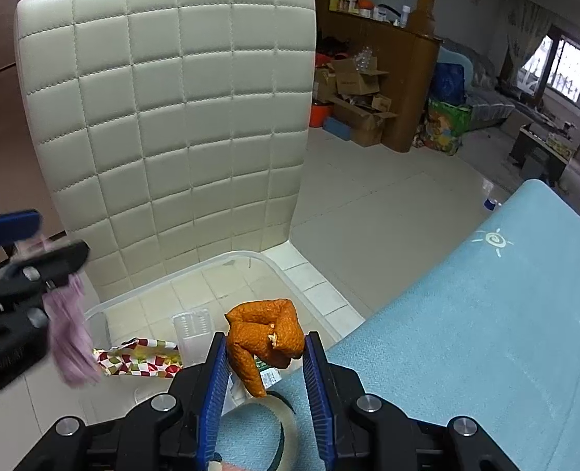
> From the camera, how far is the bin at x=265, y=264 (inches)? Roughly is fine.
Roughly 15 inches.
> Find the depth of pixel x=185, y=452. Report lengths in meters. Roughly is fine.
Roughly 0.05 meters.
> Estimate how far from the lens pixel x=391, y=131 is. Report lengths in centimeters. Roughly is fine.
Roughly 210 centimeters.
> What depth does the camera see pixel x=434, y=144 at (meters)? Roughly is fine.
Roughly 2.27 meters.
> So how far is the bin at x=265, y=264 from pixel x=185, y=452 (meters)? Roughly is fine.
Roughly 0.34 meters.
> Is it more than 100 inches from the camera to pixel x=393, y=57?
No.
